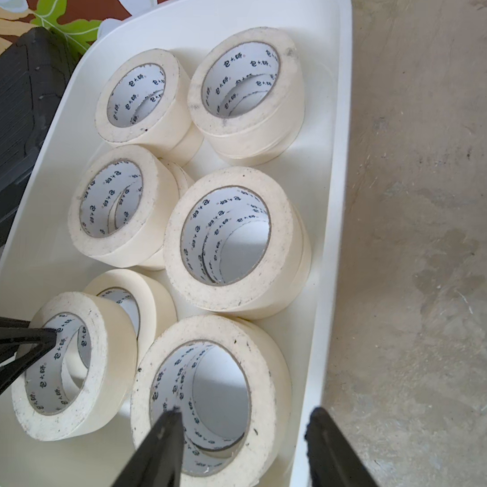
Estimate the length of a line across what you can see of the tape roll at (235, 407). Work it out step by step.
Real span ~ 11.3 cm
Opposite edges: (161, 335), (264, 472)
Apparent span = sqrt((264 - 161)**2 + (472 - 335)**2) = 171 px
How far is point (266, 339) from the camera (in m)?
0.24
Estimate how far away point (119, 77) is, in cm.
35.7
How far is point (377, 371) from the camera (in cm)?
24.3
